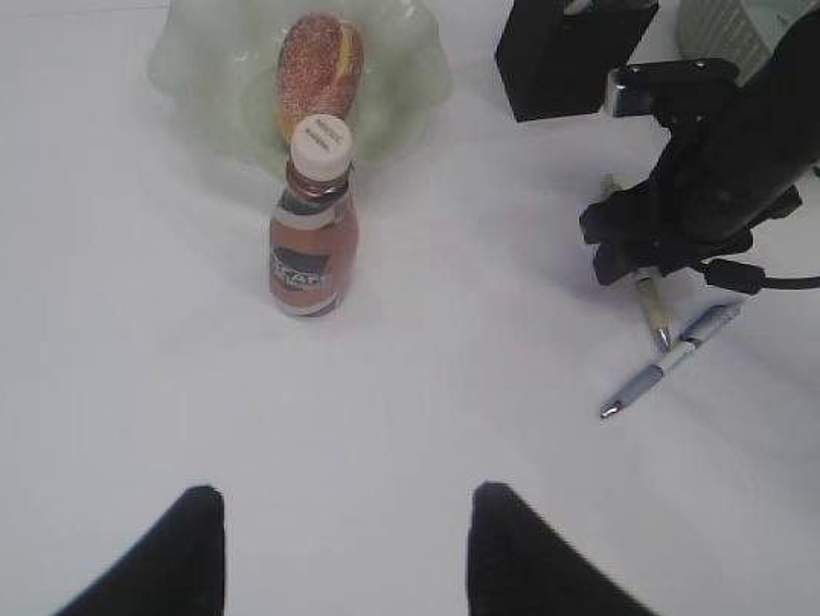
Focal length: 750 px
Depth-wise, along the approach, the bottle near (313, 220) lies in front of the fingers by 0.323 metres.
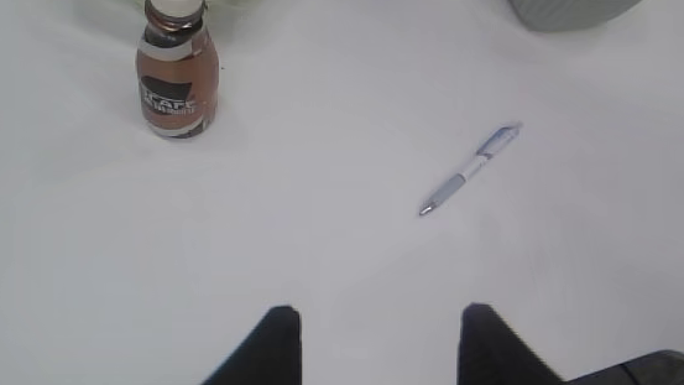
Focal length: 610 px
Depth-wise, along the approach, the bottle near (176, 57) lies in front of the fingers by 0.307 metres.
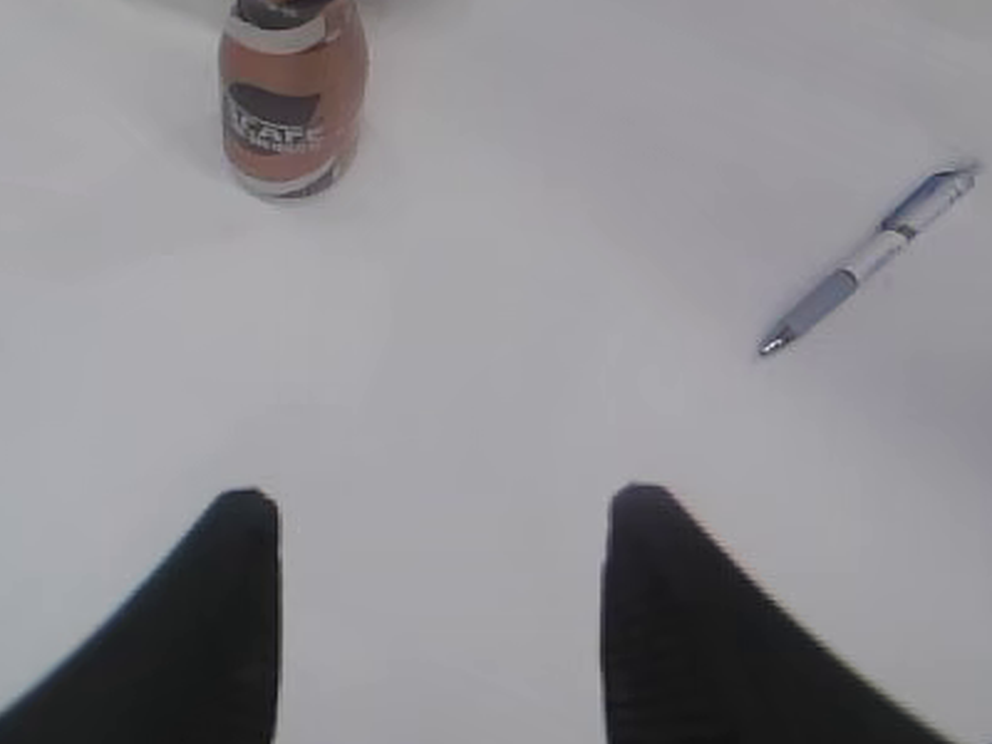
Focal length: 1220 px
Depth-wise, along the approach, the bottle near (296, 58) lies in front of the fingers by 0.326 metres.
